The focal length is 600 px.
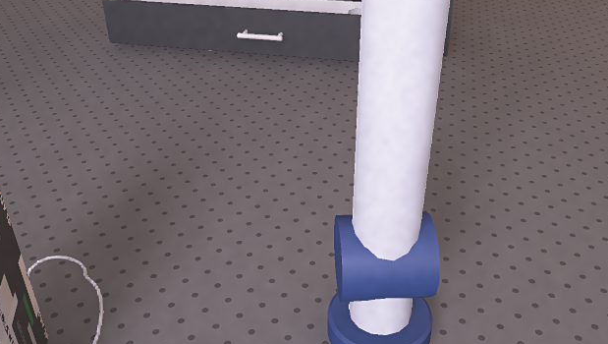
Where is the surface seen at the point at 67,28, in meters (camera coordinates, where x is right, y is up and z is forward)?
(-0.652, 0.398, 1.670)

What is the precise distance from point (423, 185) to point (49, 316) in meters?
0.49

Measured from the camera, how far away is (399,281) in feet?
2.02

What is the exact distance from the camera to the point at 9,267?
0.61 metres

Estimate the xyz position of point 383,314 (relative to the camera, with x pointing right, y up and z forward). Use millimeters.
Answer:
(87, -154, 655)

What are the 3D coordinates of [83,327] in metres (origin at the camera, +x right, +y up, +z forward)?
(-0.264, -0.187, 0.739)

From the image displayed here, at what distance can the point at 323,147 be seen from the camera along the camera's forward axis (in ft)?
3.58

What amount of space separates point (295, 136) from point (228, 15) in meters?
0.43

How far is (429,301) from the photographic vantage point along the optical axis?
762 millimetres

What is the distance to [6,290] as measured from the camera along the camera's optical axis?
23.57 inches

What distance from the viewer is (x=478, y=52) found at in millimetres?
1478

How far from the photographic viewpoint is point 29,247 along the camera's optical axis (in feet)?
2.85

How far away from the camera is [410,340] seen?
66.5 centimetres

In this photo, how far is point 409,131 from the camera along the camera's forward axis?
51.9 cm
